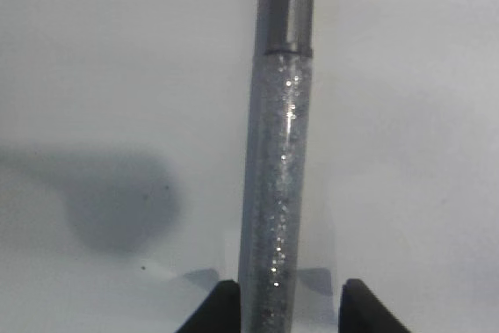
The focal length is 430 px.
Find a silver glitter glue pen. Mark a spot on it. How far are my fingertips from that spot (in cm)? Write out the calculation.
Where the fingertips would meet: pixel (289, 309), depth ≈ 12.0 cm
Silver glitter glue pen: pixel (279, 212), depth ≈ 12.7 cm
Ahead = object depth − fingertip depth = 12.7 − 12.0 = 0.7 cm
Right of the fingertips ≈ -0.3 cm
Down from the fingertips ≈ -2.7 cm
Total distance = √(ahead² + right² + down²) = √(0.7² + (-0.3)² + (-2.7)²) = 2.8 cm
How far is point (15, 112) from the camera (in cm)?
13.5
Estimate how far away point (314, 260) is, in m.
0.13
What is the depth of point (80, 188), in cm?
13.6
